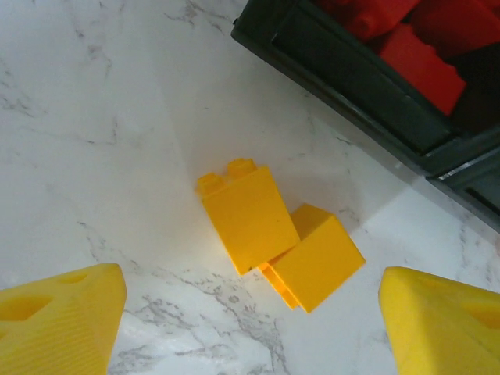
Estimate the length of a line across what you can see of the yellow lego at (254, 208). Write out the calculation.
True span ≈ 3.1 cm
Edge pixels: (216, 228), (280, 196)
Span in pixels = √((280 - 216)² + (228 - 196)²) = 72 px
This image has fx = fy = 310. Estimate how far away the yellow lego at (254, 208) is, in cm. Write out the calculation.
Depth = focal length × true span / span in pixels = 310 × 3.1 / 72 = 13.3 cm
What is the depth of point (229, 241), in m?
0.13
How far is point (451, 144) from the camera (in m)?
0.14
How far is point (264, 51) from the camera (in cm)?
12.6
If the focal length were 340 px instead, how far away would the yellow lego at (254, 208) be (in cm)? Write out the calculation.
Depth = focal length × true span / span in pixels = 340 × 3.1 / 72 = 14.6 cm
